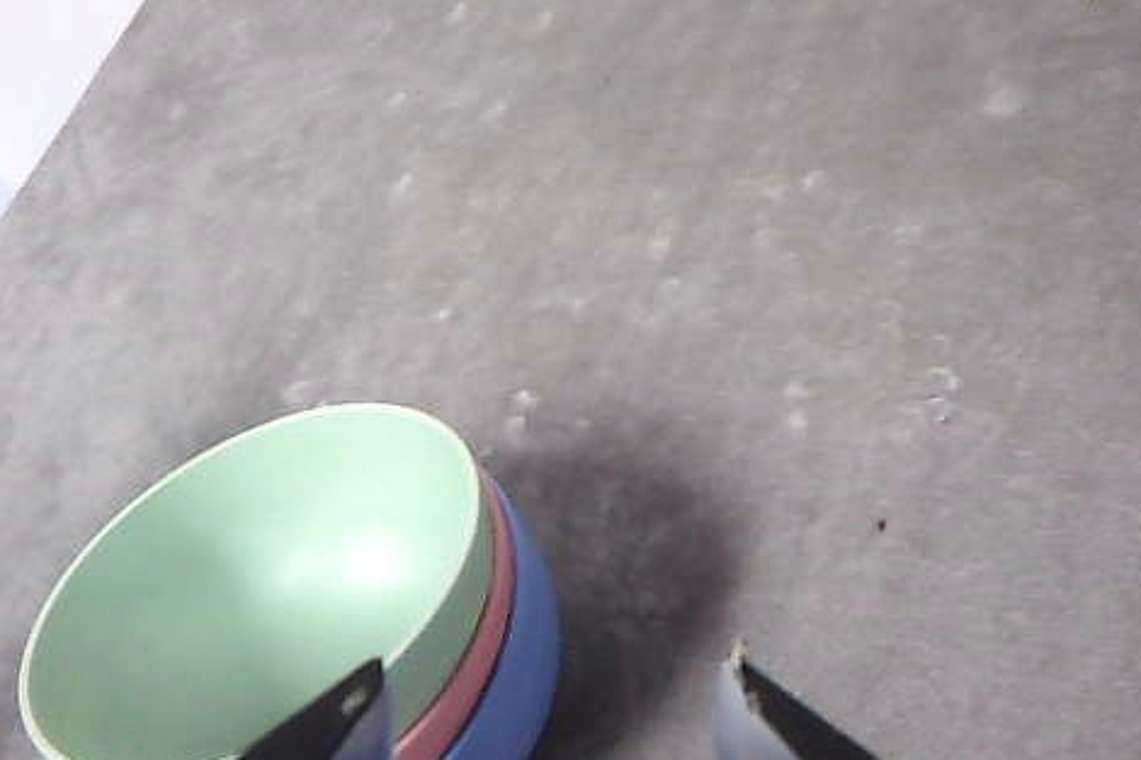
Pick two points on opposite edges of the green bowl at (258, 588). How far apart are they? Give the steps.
Physical size: about 15.1 cm
Edge pixels: (20, 671), (492, 529)
Size in pixels = sqrt((492 - 20)^2 + (671 - 529)^2) = 493 px
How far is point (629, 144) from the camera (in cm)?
52.6
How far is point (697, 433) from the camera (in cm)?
41.8
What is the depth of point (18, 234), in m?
0.840
